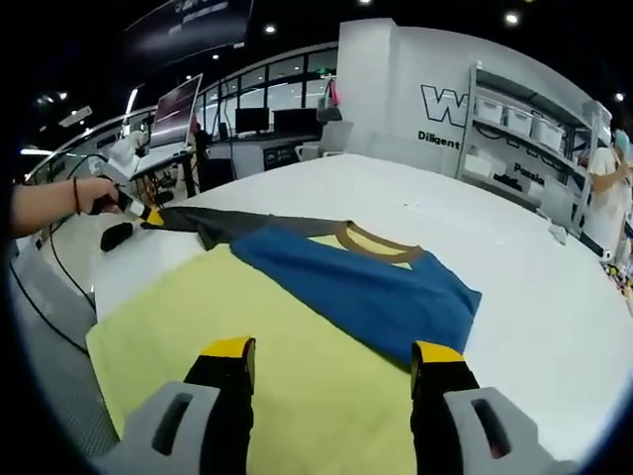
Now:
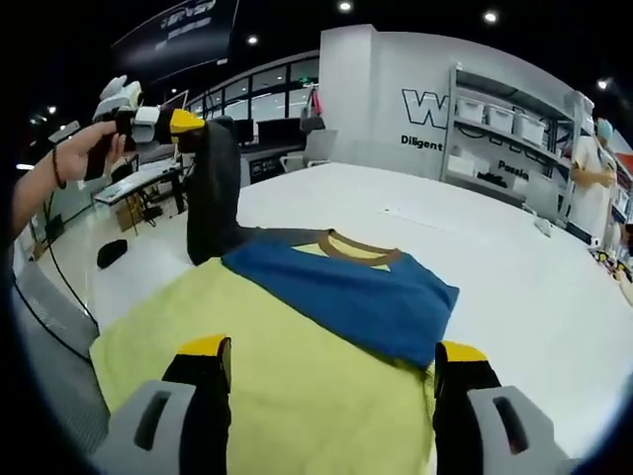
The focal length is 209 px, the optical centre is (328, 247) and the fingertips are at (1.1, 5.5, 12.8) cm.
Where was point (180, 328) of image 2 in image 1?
[184, 319]
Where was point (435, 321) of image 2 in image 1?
[457, 327]
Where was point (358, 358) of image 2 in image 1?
[373, 363]
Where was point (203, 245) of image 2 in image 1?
[212, 232]
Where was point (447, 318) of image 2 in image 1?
[469, 324]
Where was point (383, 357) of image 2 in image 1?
[399, 364]
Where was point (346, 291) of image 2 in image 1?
[364, 289]
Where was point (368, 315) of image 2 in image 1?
[387, 317]
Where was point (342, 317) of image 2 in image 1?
[358, 317]
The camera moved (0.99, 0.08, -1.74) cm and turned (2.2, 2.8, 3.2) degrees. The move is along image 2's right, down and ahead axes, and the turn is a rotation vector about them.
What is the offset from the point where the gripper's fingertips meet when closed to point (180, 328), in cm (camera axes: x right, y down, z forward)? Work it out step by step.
In image 1: (184, 319)
Lens distortion: too large to triangulate
Depth by eye: about 18.0 cm
Right of the camera: about -16.9 cm
Down from the camera: about 9.2 cm
Offset = (right, down, depth) - fingertips = (-16.9, 9.2, 18.0) - (1.1, 5.5, 12.8) = (-18.0, 3.7, 5.2) cm
Between the fingers? no
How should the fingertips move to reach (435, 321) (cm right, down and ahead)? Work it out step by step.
In image 1: (457, 327)
Lens distortion: too large to triangulate
Depth by eye: about 19.4 cm
Right of the camera: about 11.5 cm
Down from the camera: about 7.9 cm
Offset = (right, down, depth) - fingertips = (11.5, 7.9, 19.4) - (1.1, 5.5, 12.8) = (10.4, 2.4, 6.6) cm
Between the fingers? no
